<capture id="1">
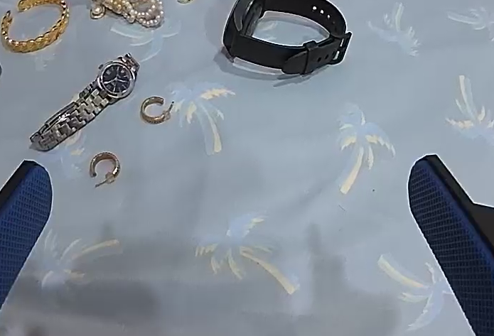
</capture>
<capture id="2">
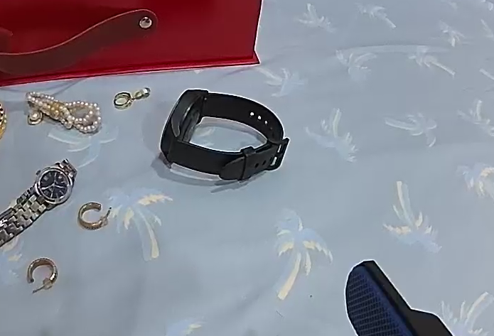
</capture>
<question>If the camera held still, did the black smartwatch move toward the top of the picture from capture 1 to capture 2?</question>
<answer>No</answer>
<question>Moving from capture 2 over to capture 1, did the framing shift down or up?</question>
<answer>Down</answer>
